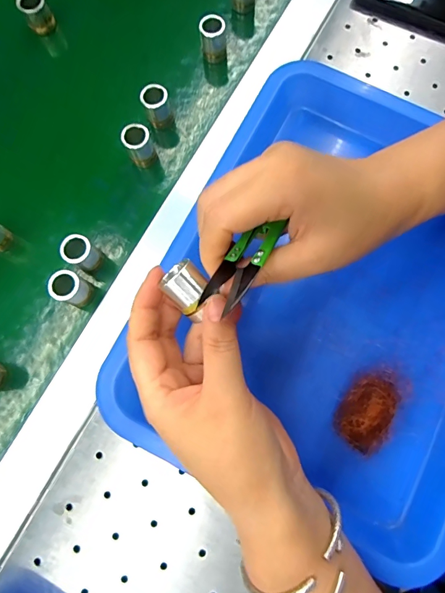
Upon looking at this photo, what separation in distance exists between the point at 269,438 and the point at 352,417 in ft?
0.293

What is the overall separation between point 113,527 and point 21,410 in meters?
0.110

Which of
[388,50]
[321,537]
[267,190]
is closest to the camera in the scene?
[267,190]

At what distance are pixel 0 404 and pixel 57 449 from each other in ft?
0.445

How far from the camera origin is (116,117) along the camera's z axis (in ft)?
1.170

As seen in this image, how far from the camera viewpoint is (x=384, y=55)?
0.337m

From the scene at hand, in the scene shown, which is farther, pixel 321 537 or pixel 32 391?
pixel 32 391

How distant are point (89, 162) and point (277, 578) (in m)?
0.344

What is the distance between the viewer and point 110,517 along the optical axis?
273 millimetres

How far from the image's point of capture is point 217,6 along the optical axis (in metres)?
0.366

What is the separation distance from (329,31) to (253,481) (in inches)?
15.09

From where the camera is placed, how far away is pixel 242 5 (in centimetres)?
35.5

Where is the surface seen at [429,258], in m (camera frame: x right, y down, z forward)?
(0.173, -0.031, 0.301)

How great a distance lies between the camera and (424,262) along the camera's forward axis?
30.0 cm

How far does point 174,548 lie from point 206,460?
132mm

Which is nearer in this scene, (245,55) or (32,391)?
(32,391)

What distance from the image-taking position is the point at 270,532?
7.06 inches

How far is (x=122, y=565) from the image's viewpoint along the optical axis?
0.876 ft

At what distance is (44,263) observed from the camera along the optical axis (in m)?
0.317

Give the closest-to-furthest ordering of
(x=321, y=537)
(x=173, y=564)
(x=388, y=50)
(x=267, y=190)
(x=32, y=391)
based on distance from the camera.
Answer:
1. (x=267, y=190)
2. (x=321, y=537)
3. (x=173, y=564)
4. (x=32, y=391)
5. (x=388, y=50)

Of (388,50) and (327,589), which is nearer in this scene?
(327,589)

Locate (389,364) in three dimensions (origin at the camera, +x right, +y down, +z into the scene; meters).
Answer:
(0.129, 0.052, 0.282)

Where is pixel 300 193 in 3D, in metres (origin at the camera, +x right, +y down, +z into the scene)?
(0.037, -0.048, 0.171)
